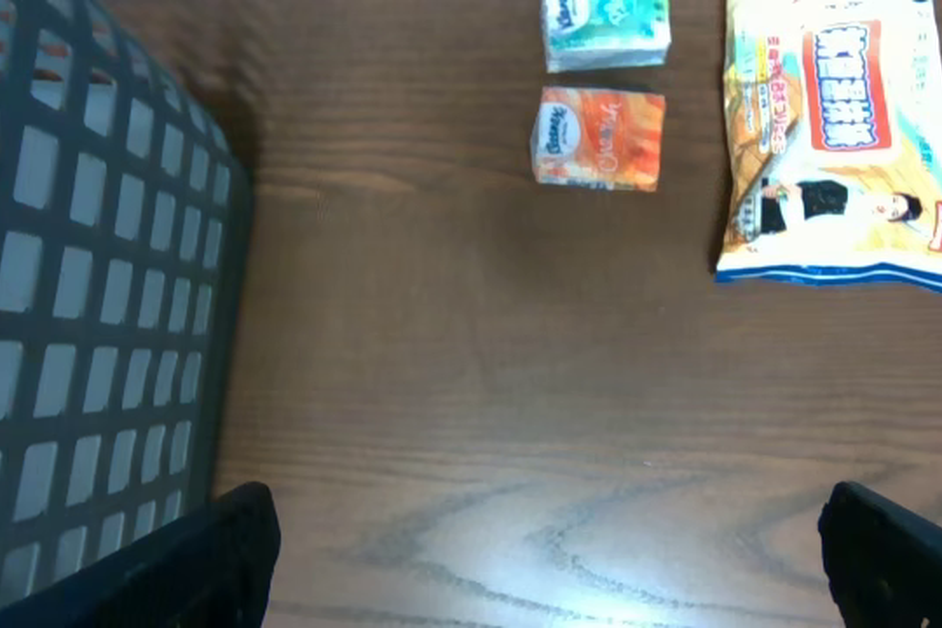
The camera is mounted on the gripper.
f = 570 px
[INFO] the small teal-green packet at (602, 34) → the small orange packet at (599, 124) length: 2.2 inches
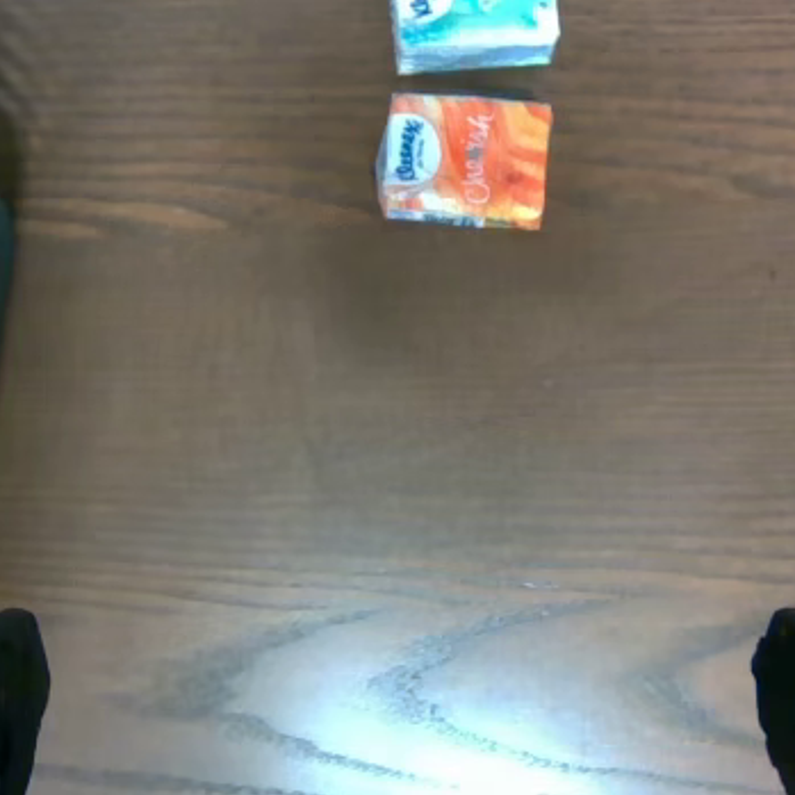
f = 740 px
[INFO] the small orange packet at (465, 142) → the small teal-green packet at (470, 23) length: 2.2 inches
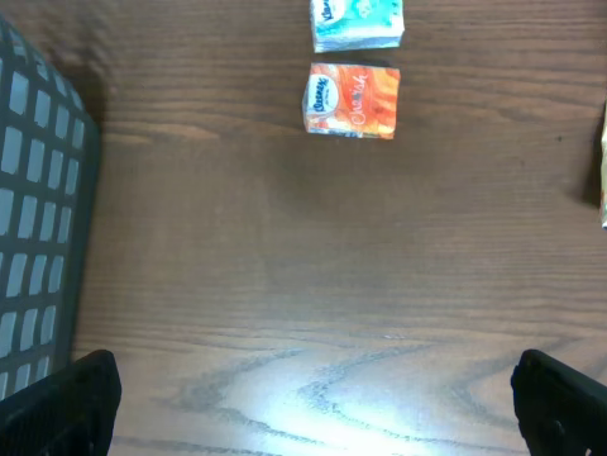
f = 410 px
[INFO] the small teal-green packet at (354, 24) → the orange pack at (352, 90) length: 2.2 inches
